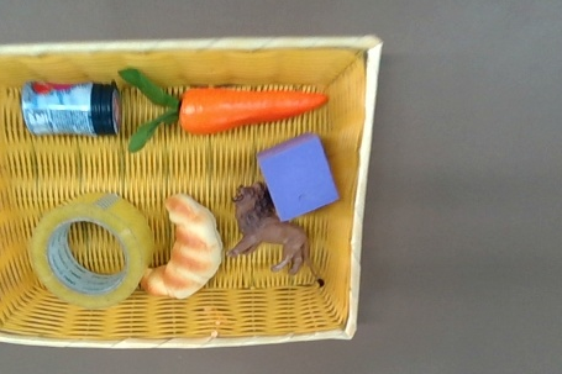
Given the yellow basket at 6,175 and the tape at 87,288, the object that is smaller in reality is the tape.
In this shot, the vertical image direction of the tape at 87,288 with respect to the yellow basket at 6,175 is down.
Horizontal centring requires the tape at 87,288 to move toward the right.
